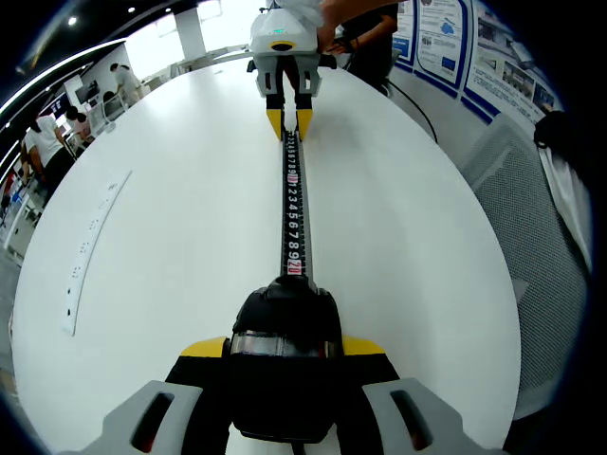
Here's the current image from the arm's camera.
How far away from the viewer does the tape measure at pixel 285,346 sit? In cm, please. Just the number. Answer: 7.0
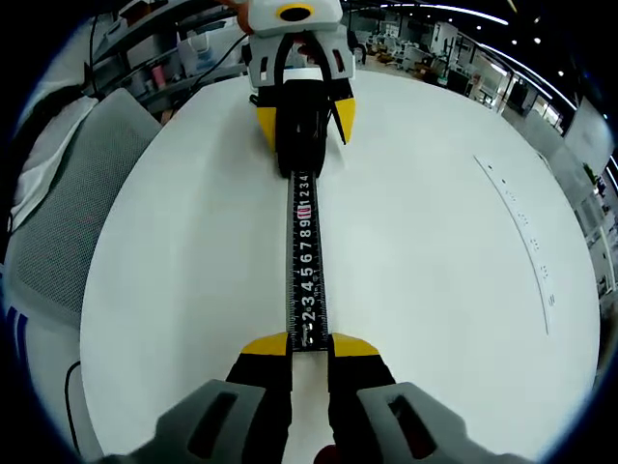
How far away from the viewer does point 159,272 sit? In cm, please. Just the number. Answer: 14.6
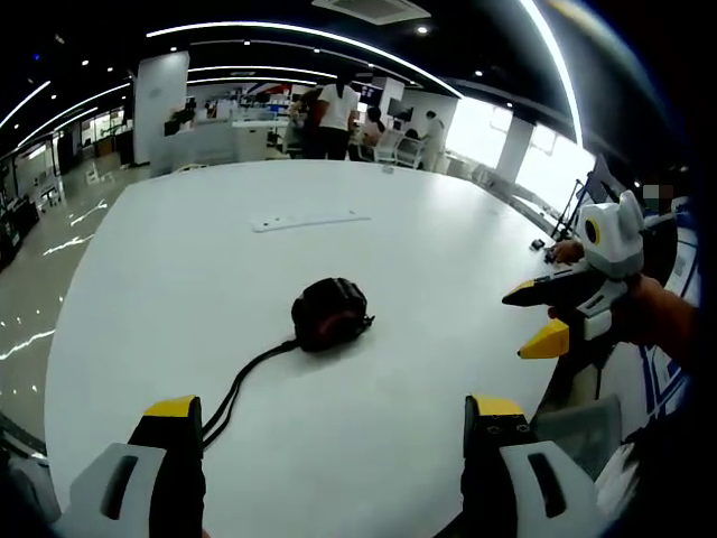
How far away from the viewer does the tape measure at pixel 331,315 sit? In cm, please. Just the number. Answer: 24.7
